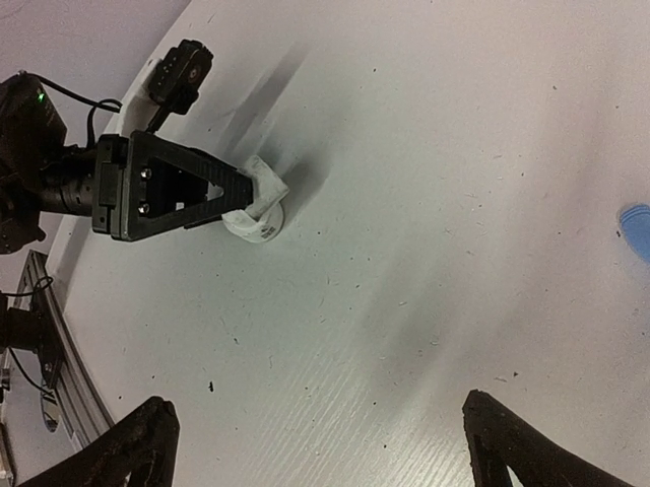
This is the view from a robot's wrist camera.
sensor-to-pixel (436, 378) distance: 17cm
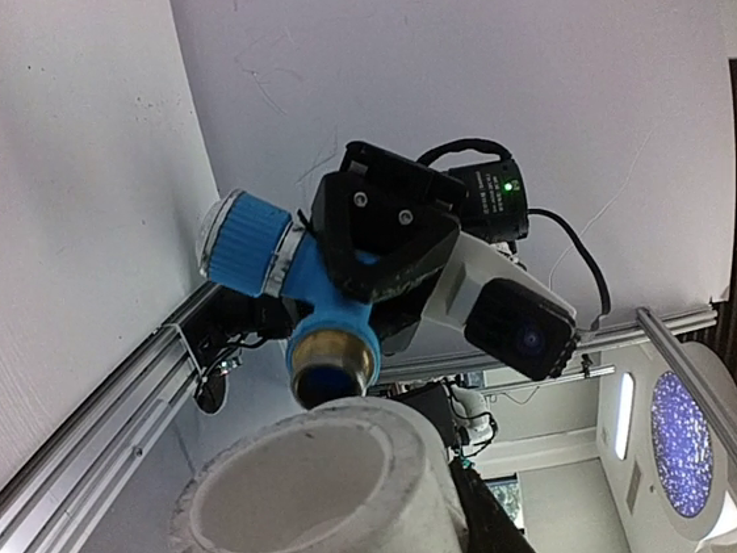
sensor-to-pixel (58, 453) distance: 33cm
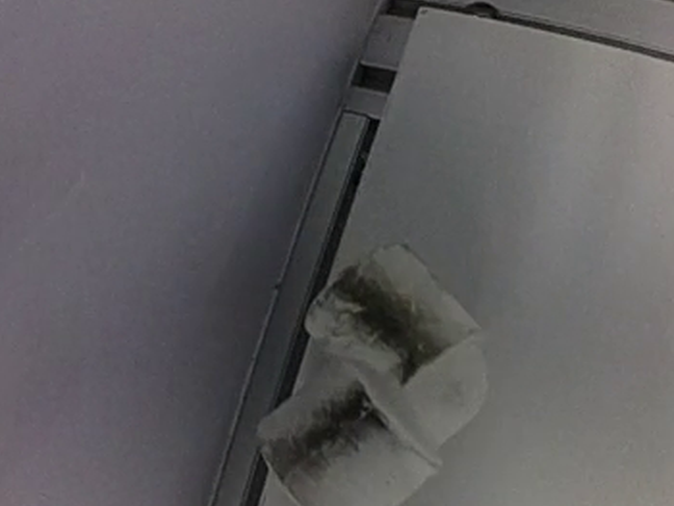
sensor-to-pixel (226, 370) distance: 18cm
